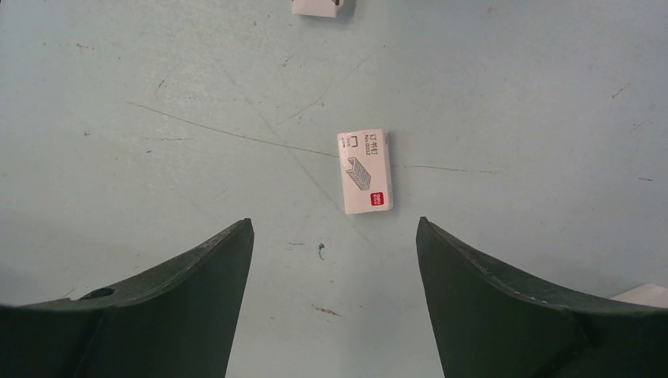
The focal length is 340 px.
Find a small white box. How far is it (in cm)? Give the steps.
Location: (362, 145)
Edge pixels: (361, 131), (370, 211)
Apparent size = √((370 - 361)² + (211 - 131)²) = 81 px
Actual size ≈ 5.3 cm
Distance from the camera = focal length × actual size / apparent size = 340 × 5.3 / 81 = 22.2 cm
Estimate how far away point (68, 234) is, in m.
0.242
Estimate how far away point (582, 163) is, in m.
0.242
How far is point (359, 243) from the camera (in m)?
0.246
